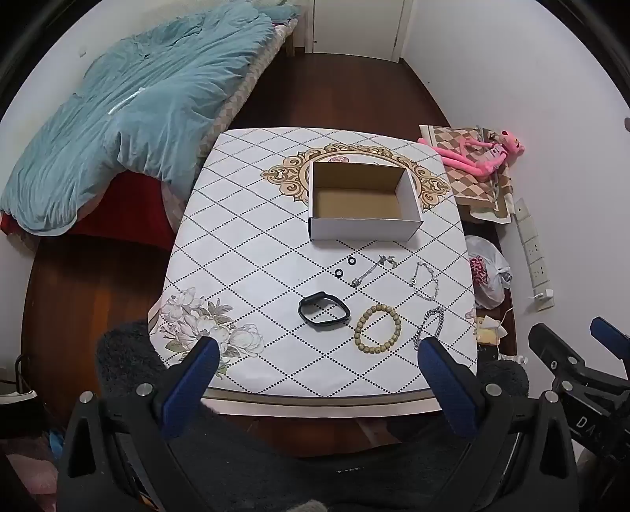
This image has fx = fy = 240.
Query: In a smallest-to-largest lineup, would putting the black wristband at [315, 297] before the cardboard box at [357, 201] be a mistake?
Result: no
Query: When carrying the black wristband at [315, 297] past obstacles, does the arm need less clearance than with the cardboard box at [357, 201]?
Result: yes
